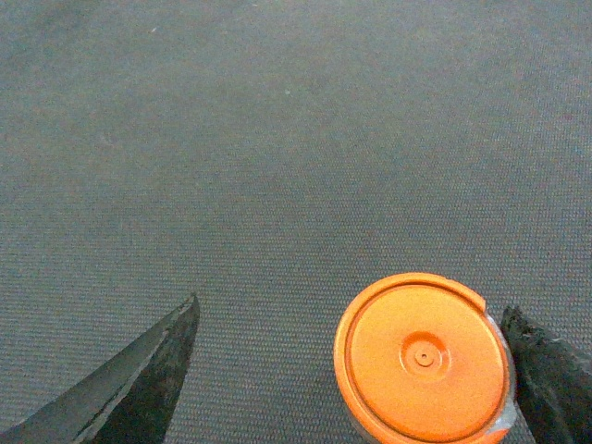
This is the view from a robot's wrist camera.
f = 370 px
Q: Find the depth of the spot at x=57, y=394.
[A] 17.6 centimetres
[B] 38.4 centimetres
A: [A] 17.6 centimetres
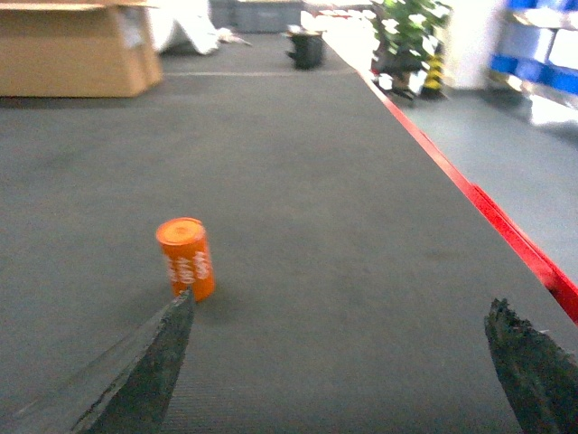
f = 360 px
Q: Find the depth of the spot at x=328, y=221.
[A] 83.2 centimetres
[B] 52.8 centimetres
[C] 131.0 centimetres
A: [B] 52.8 centimetres
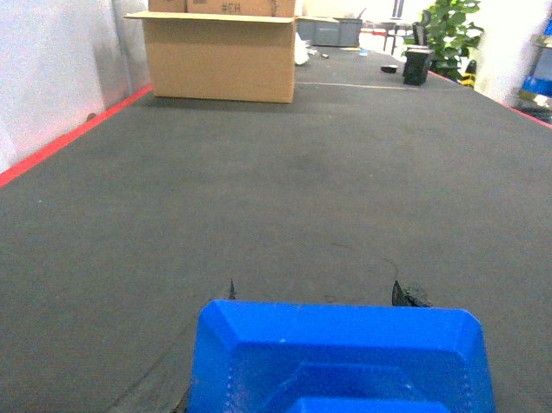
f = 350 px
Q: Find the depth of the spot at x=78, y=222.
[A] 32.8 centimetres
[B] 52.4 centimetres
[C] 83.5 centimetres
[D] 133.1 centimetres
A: [B] 52.4 centimetres
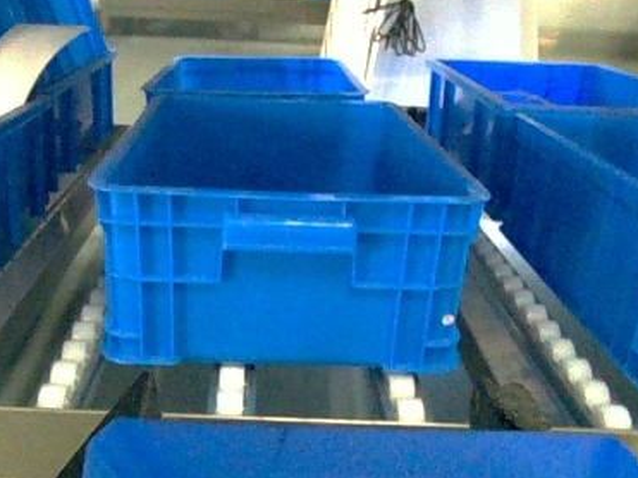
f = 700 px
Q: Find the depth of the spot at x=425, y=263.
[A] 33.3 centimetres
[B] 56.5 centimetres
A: [B] 56.5 centimetres
